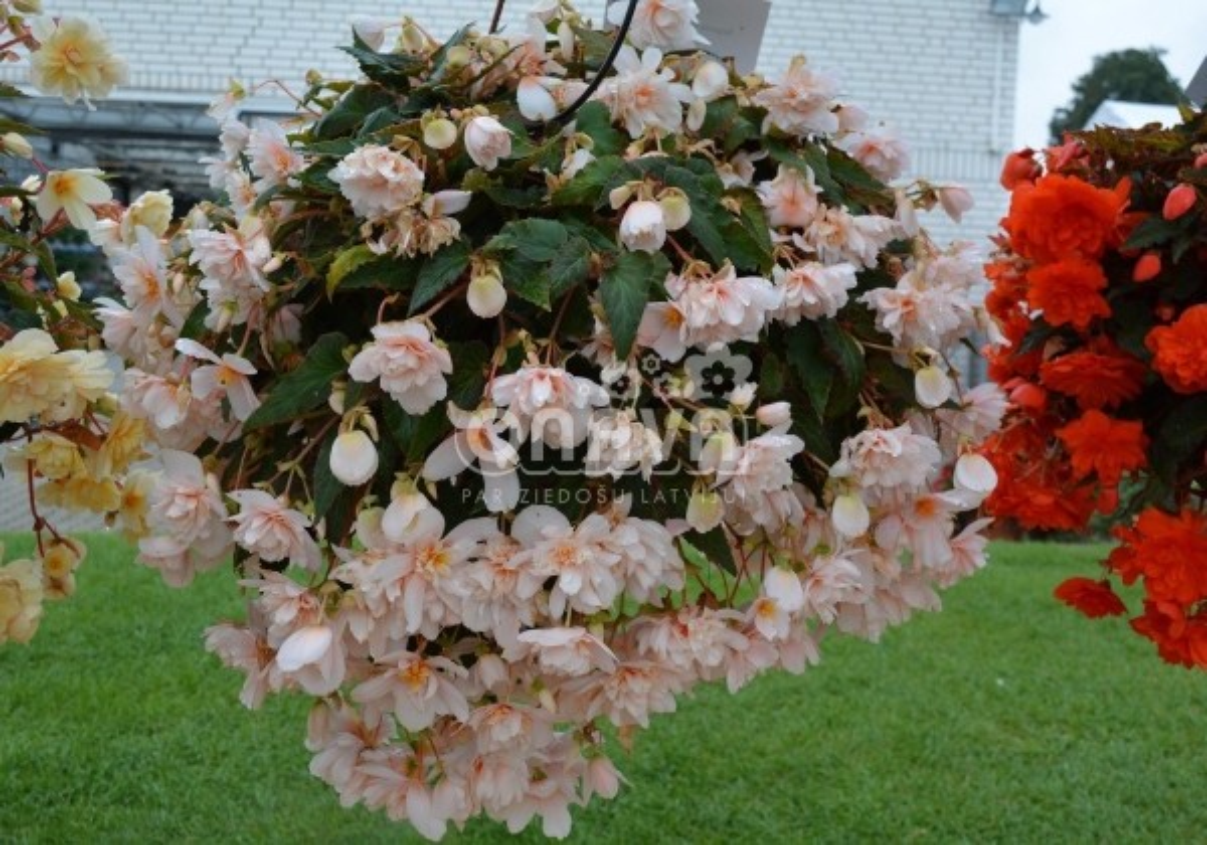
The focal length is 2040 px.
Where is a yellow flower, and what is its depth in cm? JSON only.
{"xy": [75, 61], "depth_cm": 149.1}
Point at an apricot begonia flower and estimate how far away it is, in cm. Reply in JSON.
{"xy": [73, 196], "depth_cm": 149.6}
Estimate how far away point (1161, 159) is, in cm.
146.3
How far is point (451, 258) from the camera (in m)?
1.25
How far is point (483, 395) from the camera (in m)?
1.23
